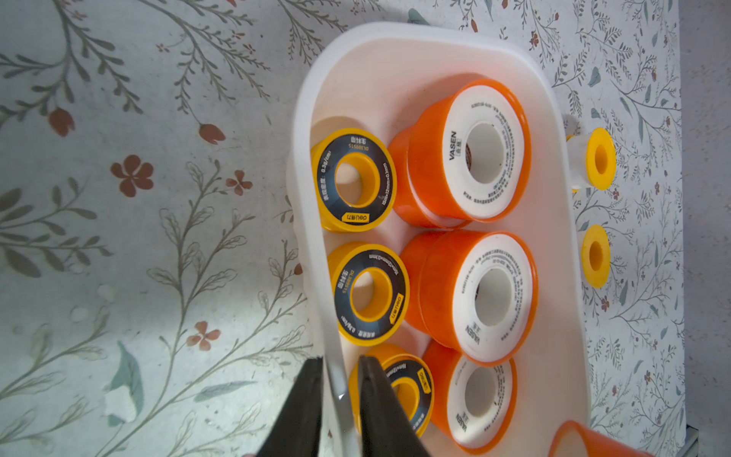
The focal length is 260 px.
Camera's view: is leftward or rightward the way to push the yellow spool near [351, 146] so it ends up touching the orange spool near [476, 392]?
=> rightward
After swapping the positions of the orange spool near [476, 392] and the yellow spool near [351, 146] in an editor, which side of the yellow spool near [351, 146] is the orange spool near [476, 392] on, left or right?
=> left
